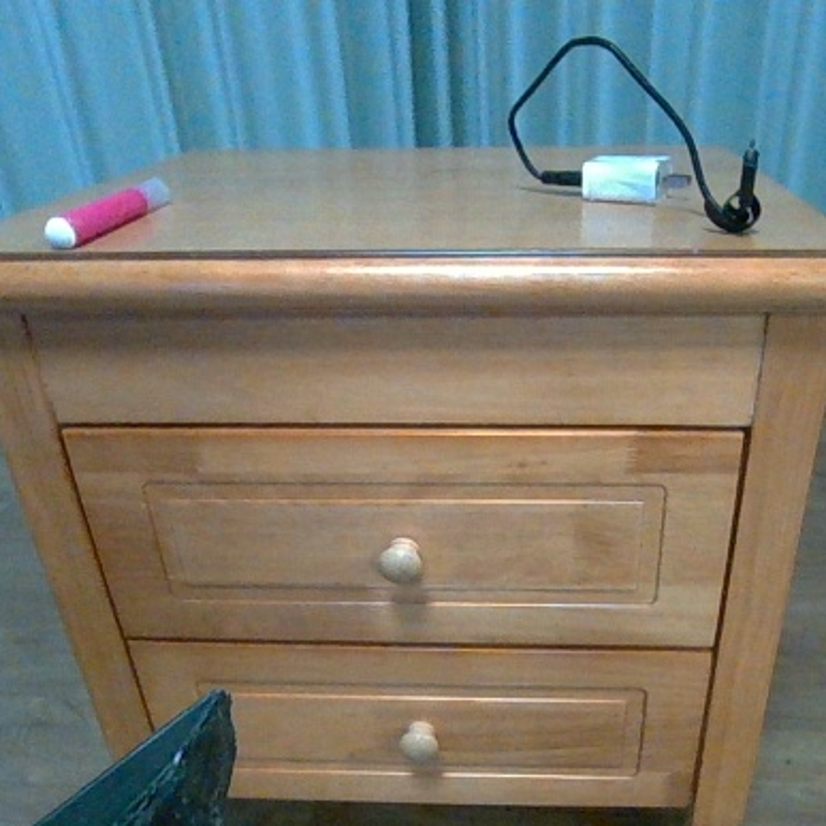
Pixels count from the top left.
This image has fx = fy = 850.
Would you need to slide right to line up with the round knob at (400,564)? no
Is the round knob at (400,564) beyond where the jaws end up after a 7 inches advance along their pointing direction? yes
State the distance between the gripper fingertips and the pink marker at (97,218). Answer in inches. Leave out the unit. 17.4
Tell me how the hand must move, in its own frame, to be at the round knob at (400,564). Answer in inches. 2.6 left; 7.6 down; 13.1 forward
